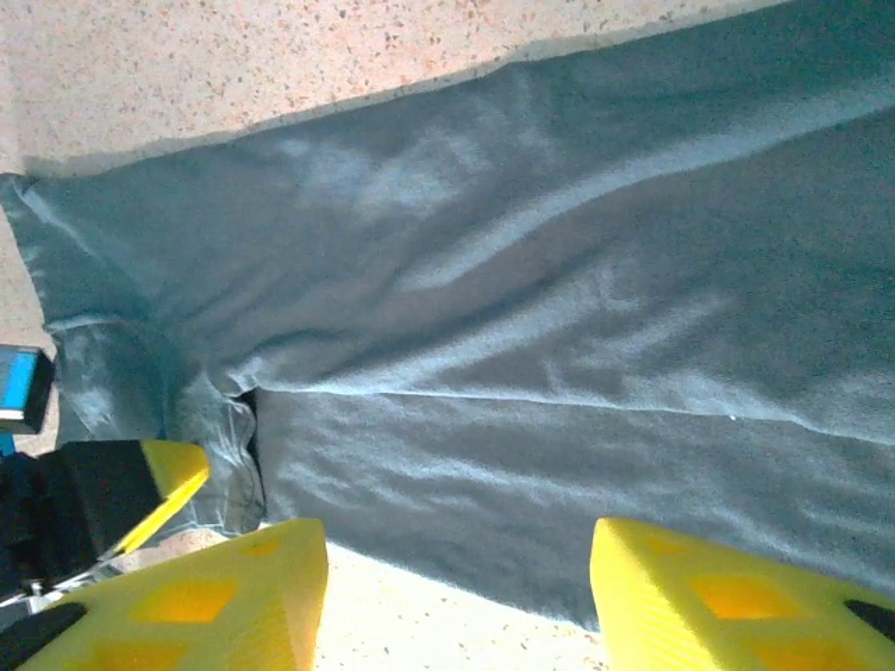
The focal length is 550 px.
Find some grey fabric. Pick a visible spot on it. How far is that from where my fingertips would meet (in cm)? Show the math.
Where the fingertips would meet: at (457, 544), depth ≈ 9.3 cm
Grey fabric: at (529, 301), depth ≈ 21.8 cm
Forward = object depth - fingertip depth = 21.8 - 9.3 = 12.5 cm
Right of the fingertips ≈ 3.0 cm
Down from the fingertips ≈ -5.0 cm
Distance = √(forward² + right² + down²) = √(12.5² + 3.0² + (-5.0)²) = 13.8 cm
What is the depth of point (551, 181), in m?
0.203
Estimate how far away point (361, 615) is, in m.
0.320
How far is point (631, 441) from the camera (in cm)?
20.8
